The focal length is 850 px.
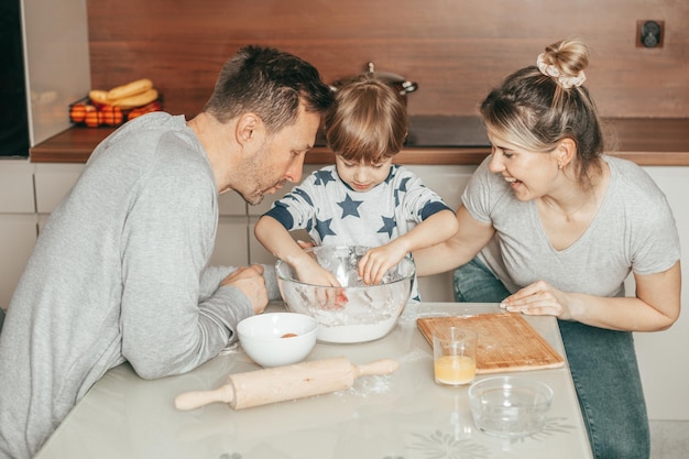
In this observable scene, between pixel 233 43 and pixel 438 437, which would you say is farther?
pixel 233 43

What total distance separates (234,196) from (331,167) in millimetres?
583

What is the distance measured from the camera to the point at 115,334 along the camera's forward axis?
1332 mm

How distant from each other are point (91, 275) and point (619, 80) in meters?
2.31

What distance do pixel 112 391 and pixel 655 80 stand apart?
2.41 meters

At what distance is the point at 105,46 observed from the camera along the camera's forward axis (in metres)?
3.19

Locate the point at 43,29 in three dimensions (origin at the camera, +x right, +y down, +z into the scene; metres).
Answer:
(-0.96, -0.64, 2.73)

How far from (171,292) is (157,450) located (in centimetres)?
25

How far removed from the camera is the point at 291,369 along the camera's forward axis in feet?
4.12

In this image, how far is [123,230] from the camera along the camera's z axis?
1.30 m

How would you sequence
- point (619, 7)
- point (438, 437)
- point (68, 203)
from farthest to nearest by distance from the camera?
point (619, 7) → point (68, 203) → point (438, 437)

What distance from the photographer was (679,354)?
262 cm

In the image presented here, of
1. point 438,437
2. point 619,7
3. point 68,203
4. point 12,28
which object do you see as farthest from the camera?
point 619,7

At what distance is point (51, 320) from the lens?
130cm

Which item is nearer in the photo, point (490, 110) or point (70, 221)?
point (70, 221)

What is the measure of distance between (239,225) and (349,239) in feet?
2.17

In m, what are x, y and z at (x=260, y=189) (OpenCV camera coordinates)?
(-0.16, -0.08, 1.65)

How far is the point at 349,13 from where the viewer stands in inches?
121

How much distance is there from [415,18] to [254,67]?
164 centimetres

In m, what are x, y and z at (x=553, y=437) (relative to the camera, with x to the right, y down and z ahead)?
(0.28, 0.28, 1.14)

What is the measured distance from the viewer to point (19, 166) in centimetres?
264

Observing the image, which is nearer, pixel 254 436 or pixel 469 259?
pixel 254 436

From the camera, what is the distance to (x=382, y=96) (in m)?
1.96
